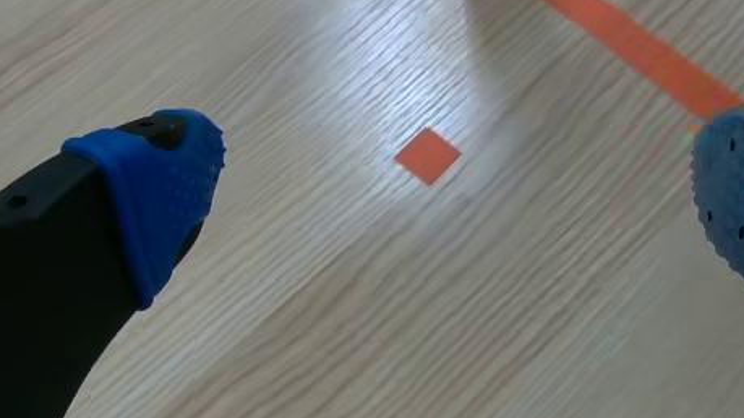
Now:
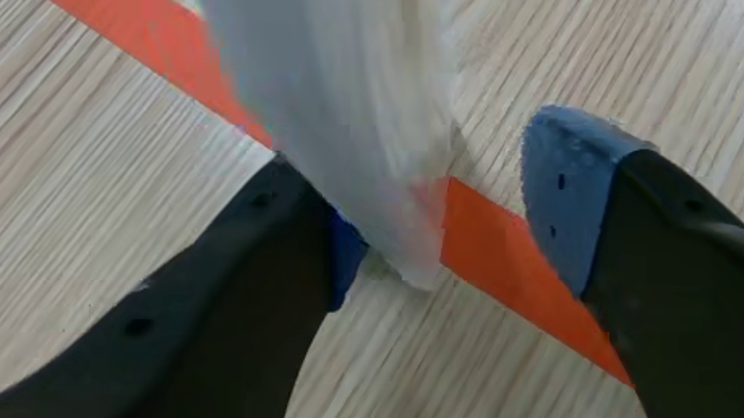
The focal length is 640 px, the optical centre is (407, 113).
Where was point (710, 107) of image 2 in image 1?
out of view
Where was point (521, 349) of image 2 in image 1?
[527, 0]
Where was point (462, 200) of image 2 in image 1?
out of view
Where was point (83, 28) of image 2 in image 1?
out of view
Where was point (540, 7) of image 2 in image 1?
out of view
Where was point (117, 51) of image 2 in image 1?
out of view
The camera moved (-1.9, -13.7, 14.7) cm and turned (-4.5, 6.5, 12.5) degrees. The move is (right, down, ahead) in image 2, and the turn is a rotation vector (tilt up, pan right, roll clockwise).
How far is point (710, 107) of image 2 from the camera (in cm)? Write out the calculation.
Match in image 1: out of view, so can't triangulate
Estimated depth ≈ 16.3 cm
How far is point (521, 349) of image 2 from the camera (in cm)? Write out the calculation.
Match in image 1: (527, 0)
Lens distortion: small
Without the rotation = (527, 0) rotated by (4.5, -6.5, -12.5) degrees = (422, -66)
Shift in y = -66 - 349 = -415 px
Pixels from centre = -66 - 113 = -179 px
Depth = (focal length × move down - pixels from centre × move ahead) / shift = (640 × (-13.7) - (-179) × 14.7) / (-415) = (-8768 - (-2631.3)) / (-415) = -6136.7 / (-415) = 14.8 cm
